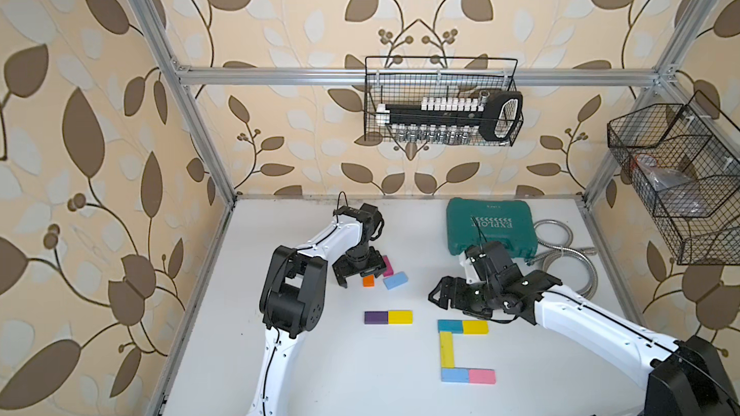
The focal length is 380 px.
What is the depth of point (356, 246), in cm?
79.1
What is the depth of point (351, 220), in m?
0.776
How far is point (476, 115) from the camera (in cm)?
86.8
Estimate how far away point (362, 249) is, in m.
0.877
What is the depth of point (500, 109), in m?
0.842
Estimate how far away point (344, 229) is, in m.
0.740
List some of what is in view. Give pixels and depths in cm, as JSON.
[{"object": "large yellow block", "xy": [402, 316], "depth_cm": 94.9}, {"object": "long yellow block", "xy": [447, 338], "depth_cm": 91.9}, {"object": "teal block", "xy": [443, 326], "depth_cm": 93.1}, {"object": "pink block", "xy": [477, 376], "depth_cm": 85.2}, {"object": "black white tool in basket", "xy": [497, 115], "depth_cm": 85.3}]
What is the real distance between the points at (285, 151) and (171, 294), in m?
0.503
